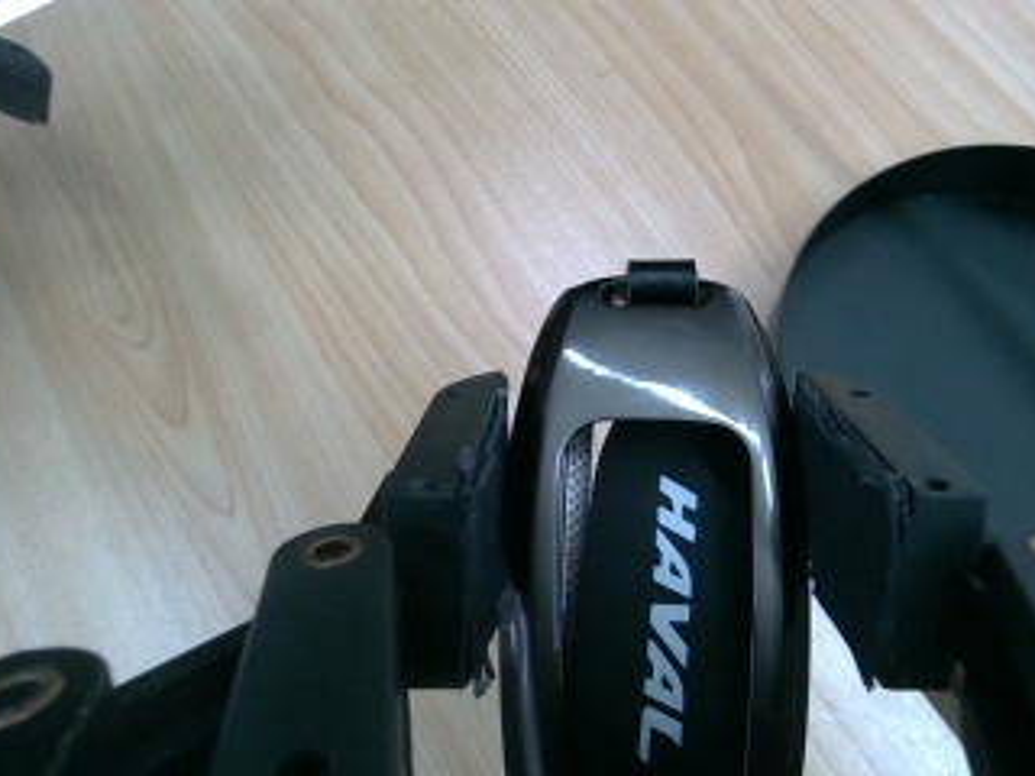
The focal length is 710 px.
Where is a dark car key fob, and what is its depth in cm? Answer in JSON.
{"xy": [654, 628], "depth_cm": 7.9}
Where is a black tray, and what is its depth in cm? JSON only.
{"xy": [1013, 292], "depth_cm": 25.3}
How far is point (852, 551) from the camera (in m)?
0.075
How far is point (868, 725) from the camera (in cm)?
21.4
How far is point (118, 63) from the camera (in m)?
0.303
